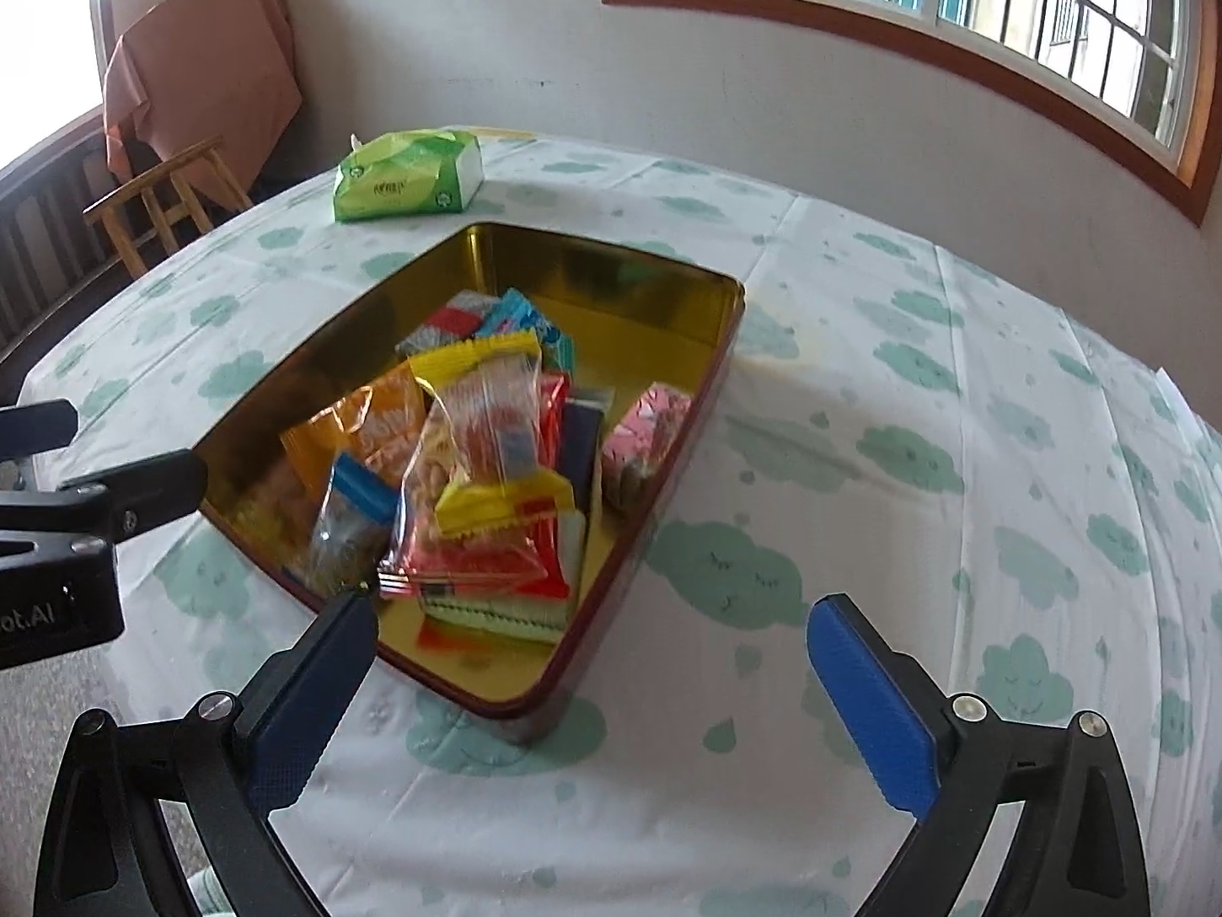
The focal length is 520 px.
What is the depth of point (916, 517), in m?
0.217
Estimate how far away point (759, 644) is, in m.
0.179
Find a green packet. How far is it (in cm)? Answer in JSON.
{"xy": [403, 173], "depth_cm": 40.3}
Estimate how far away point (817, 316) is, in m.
0.328
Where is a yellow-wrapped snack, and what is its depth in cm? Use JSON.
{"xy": [483, 382], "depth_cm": 15.5}
